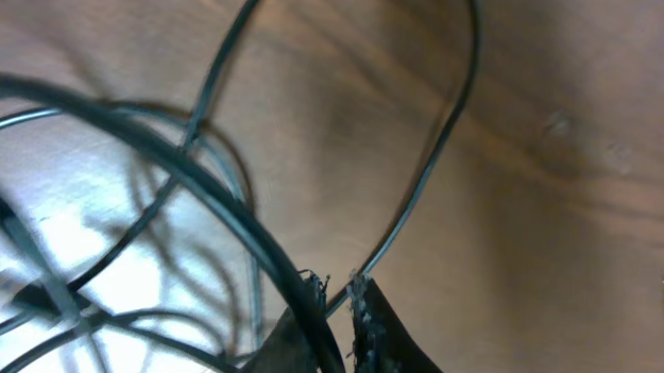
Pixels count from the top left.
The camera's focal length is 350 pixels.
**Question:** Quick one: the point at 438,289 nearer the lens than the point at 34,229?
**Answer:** no

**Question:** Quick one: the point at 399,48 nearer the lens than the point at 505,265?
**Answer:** yes

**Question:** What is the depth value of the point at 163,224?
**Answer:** about 17.7cm

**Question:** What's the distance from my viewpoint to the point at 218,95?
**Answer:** about 17.4cm

